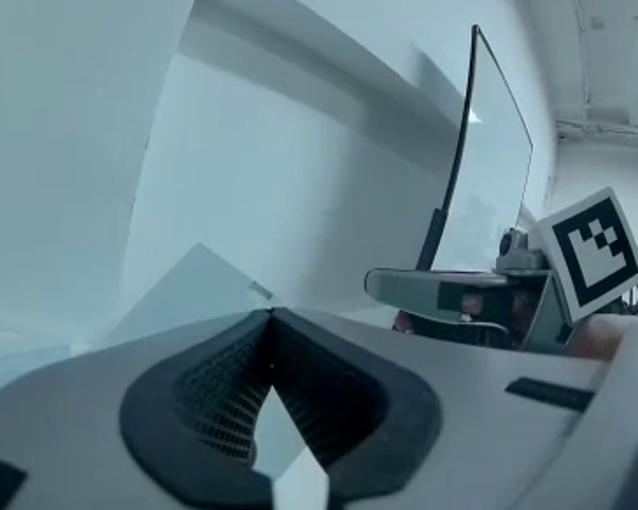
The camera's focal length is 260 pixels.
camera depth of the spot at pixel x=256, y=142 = 23.2 in
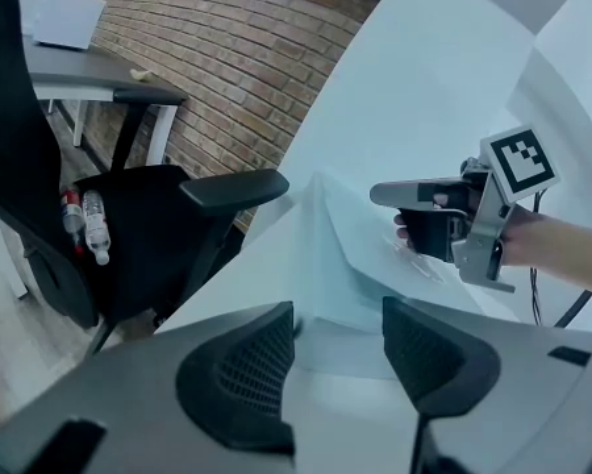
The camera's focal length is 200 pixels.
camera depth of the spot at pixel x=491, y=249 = 5.1 in
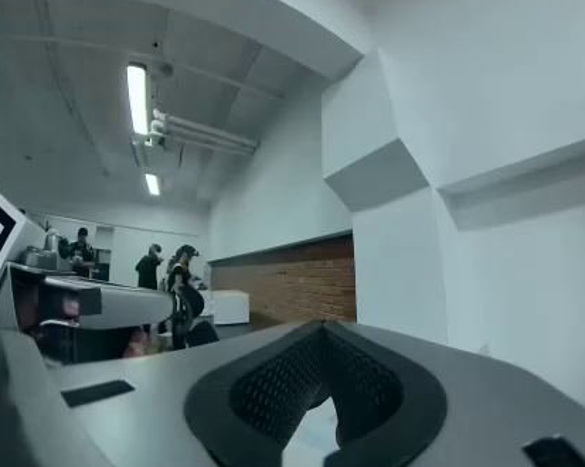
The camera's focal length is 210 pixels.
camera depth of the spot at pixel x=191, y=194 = 192.7 in
